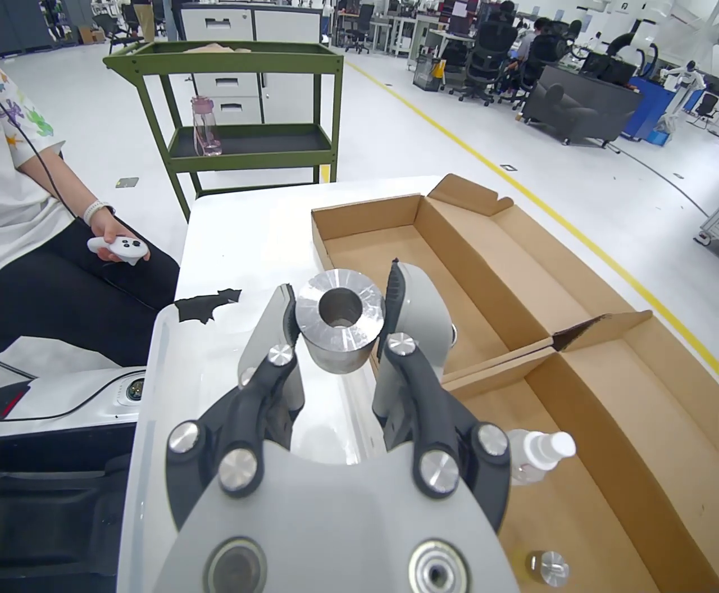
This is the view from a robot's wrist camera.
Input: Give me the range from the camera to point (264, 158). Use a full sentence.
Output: Point (264, 158) sits 104.2cm from the camera.
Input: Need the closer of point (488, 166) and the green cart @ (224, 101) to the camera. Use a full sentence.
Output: Looking at point (488, 166) and the green cart @ (224, 101), the camera sits closer to the green cart @ (224, 101).
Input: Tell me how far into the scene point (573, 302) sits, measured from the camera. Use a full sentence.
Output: Point (573, 302) has a depth from the camera of 42.6cm.
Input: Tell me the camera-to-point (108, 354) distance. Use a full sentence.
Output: From the viewpoint of this photo, point (108, 354) is 57.9cm away.
